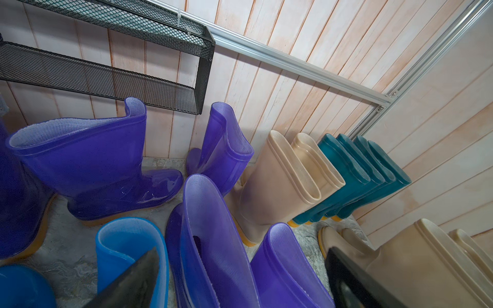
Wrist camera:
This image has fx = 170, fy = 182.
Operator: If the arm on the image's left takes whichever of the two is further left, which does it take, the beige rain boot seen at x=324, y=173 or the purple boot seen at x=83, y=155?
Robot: The purple boot.
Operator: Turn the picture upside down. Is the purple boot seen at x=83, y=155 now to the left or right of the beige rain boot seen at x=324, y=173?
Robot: Right.
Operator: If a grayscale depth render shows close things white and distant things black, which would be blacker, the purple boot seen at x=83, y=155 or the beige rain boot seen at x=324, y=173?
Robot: The beige rain boot.
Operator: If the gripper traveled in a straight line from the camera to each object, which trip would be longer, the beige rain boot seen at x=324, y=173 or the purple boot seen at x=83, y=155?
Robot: The beige rain boot.
